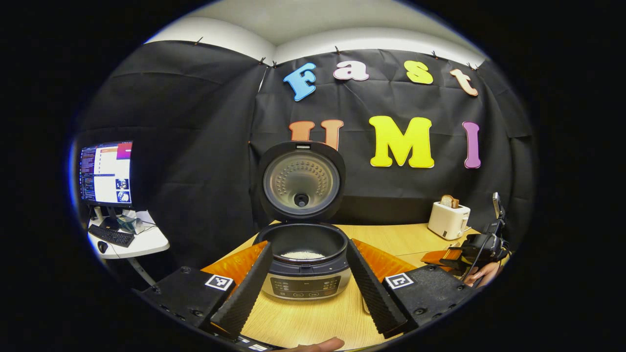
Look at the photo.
Input: Depth of the surface at <281, 216> from the viewer?
Output: I'd estimate 0.40 metres.
Input: Report the depth value at the surface at <275, 123>.
Output: Close to 0.91 metres.
Input: Is the surface at <222, 186> less than 1.6 metres out from the lens? Return a boolean.
Output: true
Input: Measure how far the little white rice located at <303, 254> and the surface at <325, 202> are from each other.
Output: Estimated: 0.18 metres.
Input: Work out how much farther the surface at <362, 223> lies from the camera than the little white rice located at <303, 254> does.
Output: 0.38 metres behind.
Input: How far back from the lens is the surface at <355, 135>?
Output: It's roughly 0.76 metres from the lens.
Input: Pick the nearer of the surface at <257, 120> and the surface at <325, 202>.
Output: The surface at <325, 202> is nearer.
